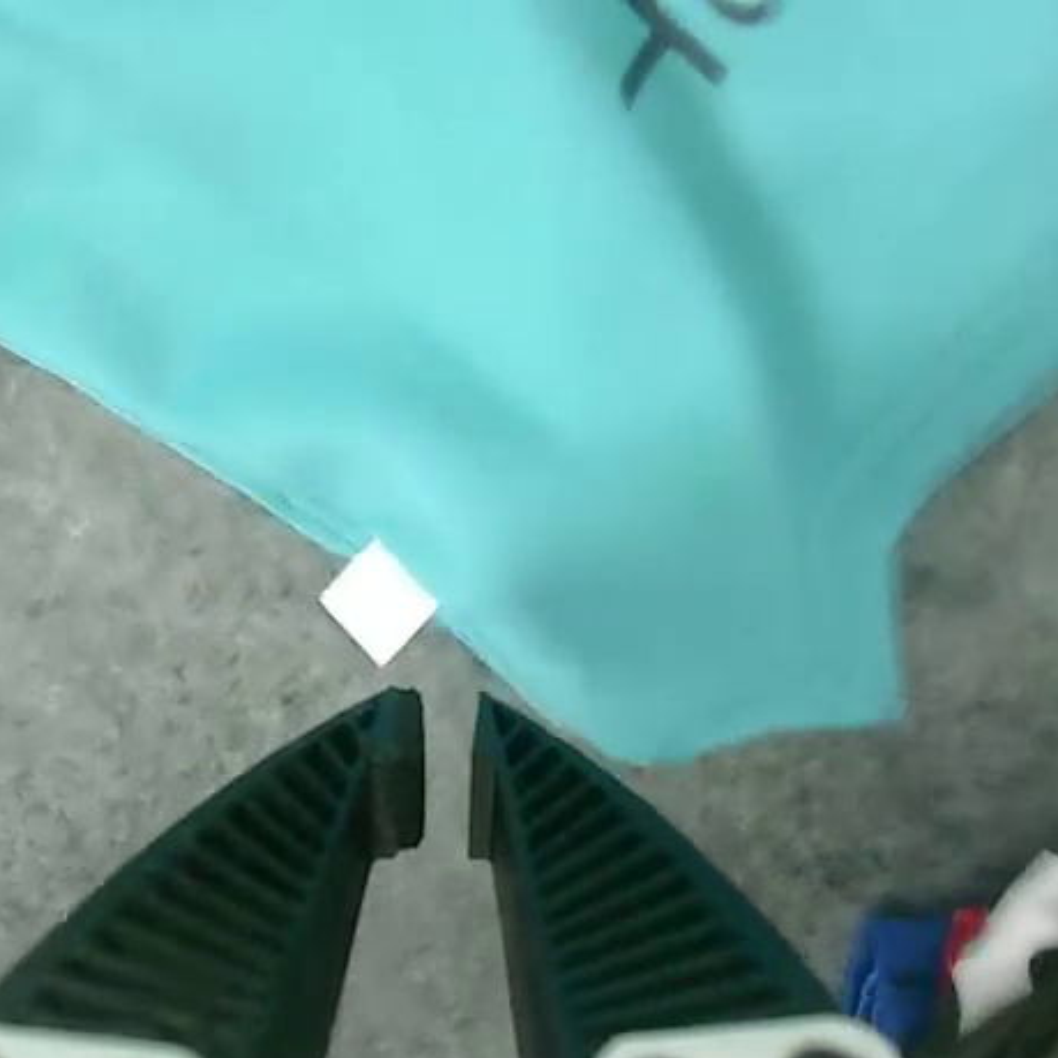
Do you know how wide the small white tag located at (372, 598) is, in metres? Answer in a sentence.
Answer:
The span of the small white tag located at (372, 598) from edge to edge is 0.017 meters.
